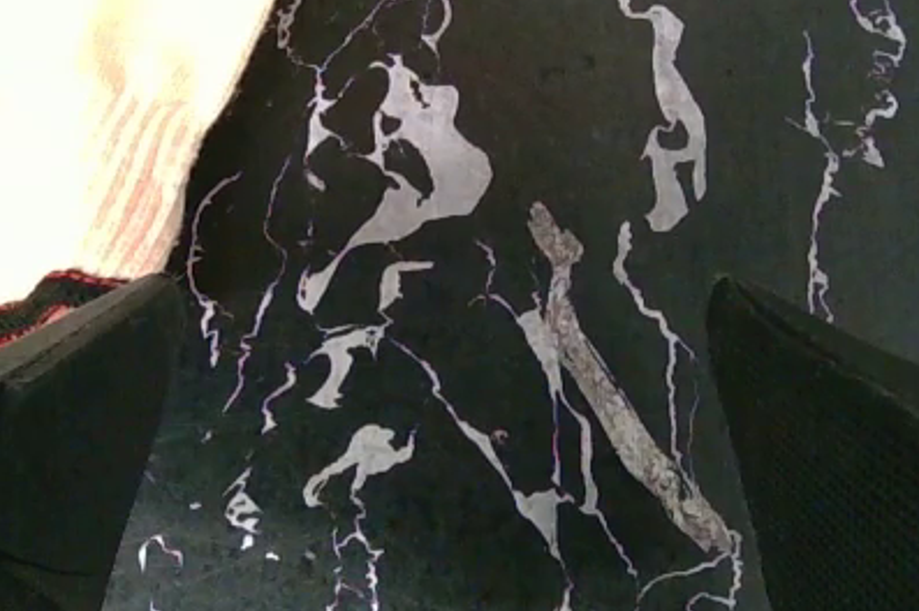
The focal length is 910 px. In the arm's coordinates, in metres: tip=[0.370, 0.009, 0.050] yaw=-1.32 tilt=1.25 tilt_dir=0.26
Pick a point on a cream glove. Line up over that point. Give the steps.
Cream glove: at (38, 21)
Where the gripper would land: (451, 339)
Gap right in the image ≈ -0.089 m
Gap up in the image ≈ 0.067 m
Image right, in the arm's axes = (cos(yaw), sin(yaw)) = (cos(-1.32), sin(-1.32)) = (0.248, -0.969)
Image up, in the arm's axes = (-sin(yaw), cos(yaw)) = (0.969, 0.248)
Move = gap right × image right + gap up × image up = -0.089 × (0.248, -0.969) + 0.067 × (0.969, 0.248) = (0.043, 0.103) m
Target = tip + move = (0.370, 0.009) + (0.043, 0.103) = (0.413, 0.112) m
Length of the move = √(0.043² + 0.103²) = 0.112 m
Lined up to begin with (within 0.02 m)? 0.112 ≥ 0.02, so no
